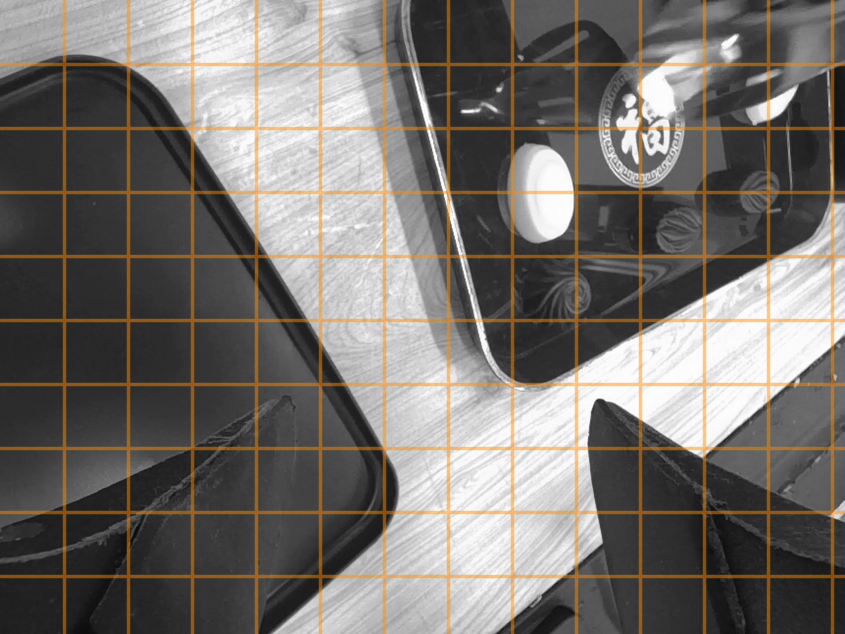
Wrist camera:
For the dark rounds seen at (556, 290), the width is 2.9 cm.
